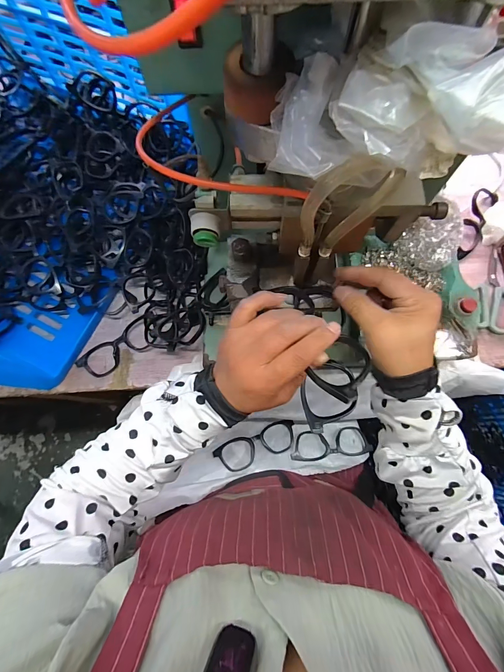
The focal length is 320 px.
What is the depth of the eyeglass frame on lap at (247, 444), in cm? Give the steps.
Endpoints: (213, 458), (293, 422)
Real size ≈ 14.2 cm
Apparent size = √((293 - 213)² + (458 - 422)²) = 88 px
Distance from the camera = focal length · real size / apparent size = 320 · 14.2 / 88 = 51.6 cm
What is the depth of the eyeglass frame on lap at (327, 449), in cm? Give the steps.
Endpoints: (290, 455), (370, 446)
Real size ≈ 13.7 cm
Apparent size = √((370 - 290)² + (455 - 446)²) = 81 px
Distance from the camera = focal length · real size / apparent size = 320 · 13.7 / 81 = 54.1 cm
